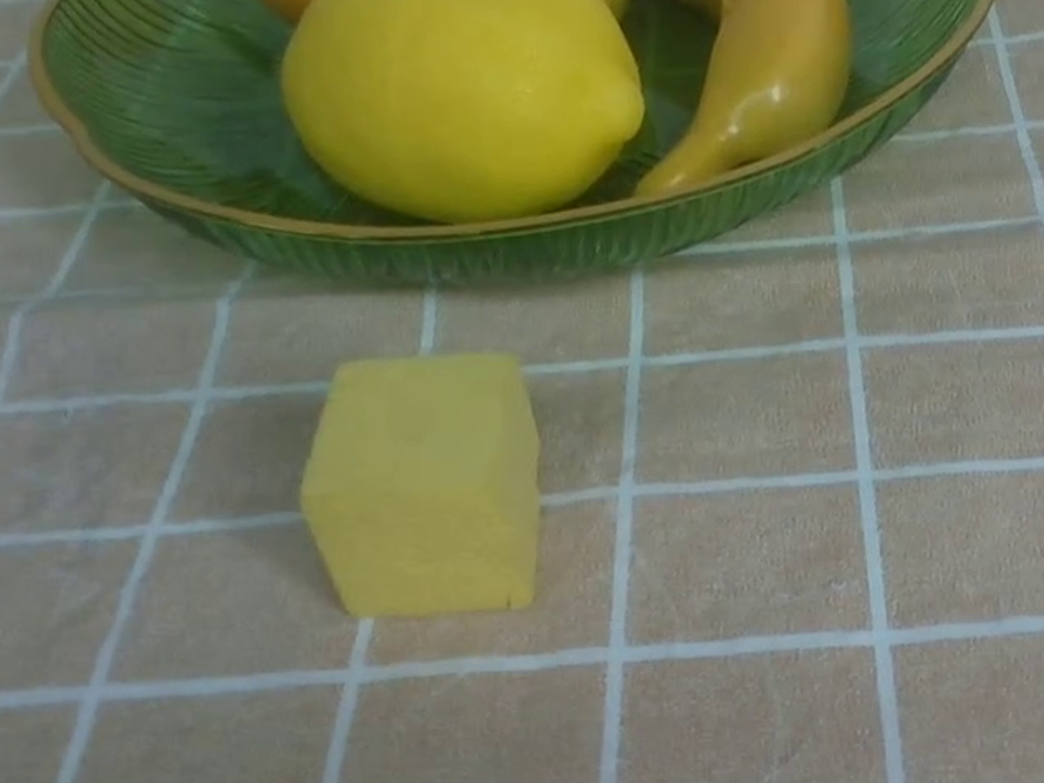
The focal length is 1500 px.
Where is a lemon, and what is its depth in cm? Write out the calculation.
Location: (460, 76)
Edge pixels: (285, 103), (633, 59)
Apparent size = sqrt((633 - 285)^2 + (103 - 59)^2) = 351 px
Physical size ≈ 8.1 cm
Depth = focal length * physical size / apparent size = 1500 * 8.1 / 351 = 34.6 cm
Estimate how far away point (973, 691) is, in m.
0.26
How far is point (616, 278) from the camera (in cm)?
35.5
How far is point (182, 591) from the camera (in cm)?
29.7
